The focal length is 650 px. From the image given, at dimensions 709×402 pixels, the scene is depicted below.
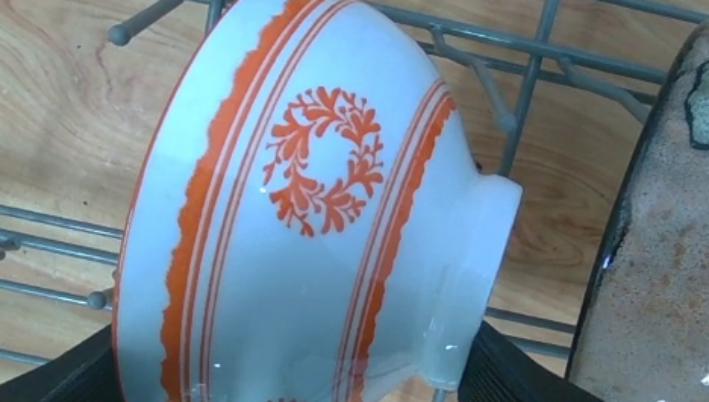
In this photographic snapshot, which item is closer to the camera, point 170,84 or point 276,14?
point 276,14

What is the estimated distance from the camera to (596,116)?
0.866ft

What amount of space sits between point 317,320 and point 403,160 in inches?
1.18

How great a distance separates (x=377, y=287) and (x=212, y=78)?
4.3 cm

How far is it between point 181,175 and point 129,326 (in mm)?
27

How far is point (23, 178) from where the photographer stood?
0.862ft

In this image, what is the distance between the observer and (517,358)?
113 millimetres

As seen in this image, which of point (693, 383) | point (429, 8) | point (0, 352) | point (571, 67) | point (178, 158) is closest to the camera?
point (178, 158)

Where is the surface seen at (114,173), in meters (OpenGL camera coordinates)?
(-0.098, 0.011, -0.263)

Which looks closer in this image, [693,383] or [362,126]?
[362,126]

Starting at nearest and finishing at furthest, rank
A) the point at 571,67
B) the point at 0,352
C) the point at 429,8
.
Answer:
the point at 571,67 < the point at 429,8 < the point at 0,352

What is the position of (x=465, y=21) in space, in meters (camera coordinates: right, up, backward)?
(0.042, 0.068, -0.255)

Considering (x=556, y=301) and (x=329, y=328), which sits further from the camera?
(x=556, y=301)

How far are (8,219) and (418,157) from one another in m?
0.220

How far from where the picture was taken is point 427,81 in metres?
0.118

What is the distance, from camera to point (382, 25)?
120 mm

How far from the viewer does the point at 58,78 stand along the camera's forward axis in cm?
25.6

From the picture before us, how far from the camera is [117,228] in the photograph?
0.267 metres

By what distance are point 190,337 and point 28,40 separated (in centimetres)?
20.0

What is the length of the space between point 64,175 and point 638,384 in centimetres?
22.4

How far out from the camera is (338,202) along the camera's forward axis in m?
0.104

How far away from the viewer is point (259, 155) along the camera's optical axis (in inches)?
3.95

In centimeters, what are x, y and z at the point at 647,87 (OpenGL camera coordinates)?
(11.4, 4.4, -26.1)
